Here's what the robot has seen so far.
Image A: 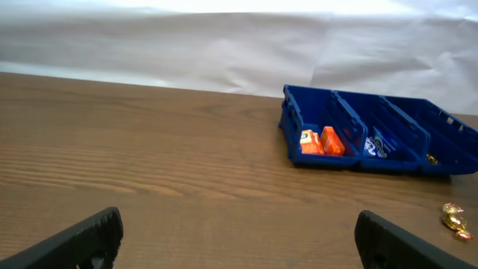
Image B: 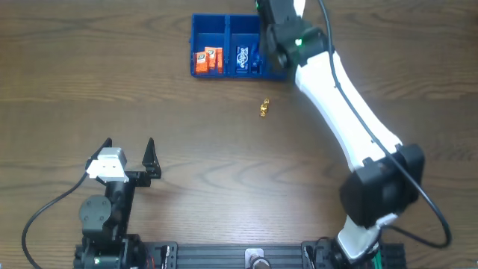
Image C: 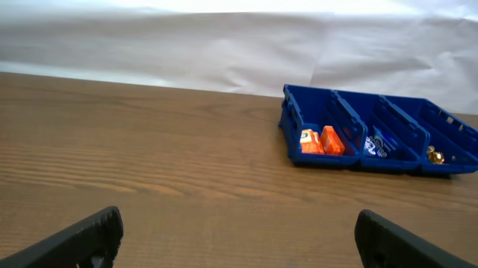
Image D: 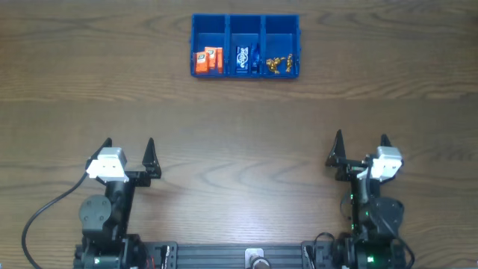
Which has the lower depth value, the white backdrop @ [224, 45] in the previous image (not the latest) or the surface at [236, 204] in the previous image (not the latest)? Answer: The surface at [236, 204] in the previous image (not the latest)
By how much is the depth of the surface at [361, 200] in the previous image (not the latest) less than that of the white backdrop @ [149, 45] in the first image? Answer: 21.3cm
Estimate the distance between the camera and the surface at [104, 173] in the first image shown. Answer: Roughly 34.1cm
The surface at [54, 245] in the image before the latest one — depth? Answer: Roughly 6.7cm
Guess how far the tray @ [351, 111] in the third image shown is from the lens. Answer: Roughly 39.8cm
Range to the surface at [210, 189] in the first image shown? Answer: Roughly 33.7cm
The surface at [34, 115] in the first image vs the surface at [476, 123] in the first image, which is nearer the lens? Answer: The surface at [34, 115] in the first image
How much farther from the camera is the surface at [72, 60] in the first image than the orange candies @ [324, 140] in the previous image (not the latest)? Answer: 16.5cm
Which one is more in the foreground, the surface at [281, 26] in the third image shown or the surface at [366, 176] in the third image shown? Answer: The surface at [366, 176] in the third image shown
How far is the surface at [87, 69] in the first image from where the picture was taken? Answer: Roughly 59.1cm
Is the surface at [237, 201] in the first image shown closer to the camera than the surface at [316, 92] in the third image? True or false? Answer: True
